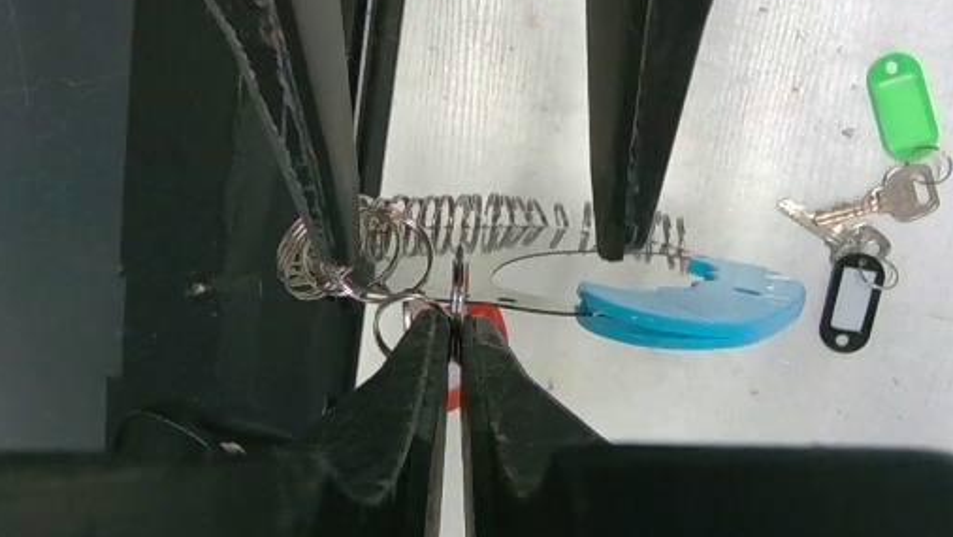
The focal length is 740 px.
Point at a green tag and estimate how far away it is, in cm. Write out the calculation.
Pixel: (897, 85)
Opposite edges: (889, 56), (917, 160)
Apparent size = √((917 − 889)² + (160 − 56)²) = 108 px
Actual size ≈ 4.8 cm
Depth = focal length × actual size / apparent size = 740 × 4.8 / 108 = 32.9 cm
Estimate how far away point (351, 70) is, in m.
0.396
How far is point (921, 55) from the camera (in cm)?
32.7
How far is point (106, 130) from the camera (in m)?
0.434
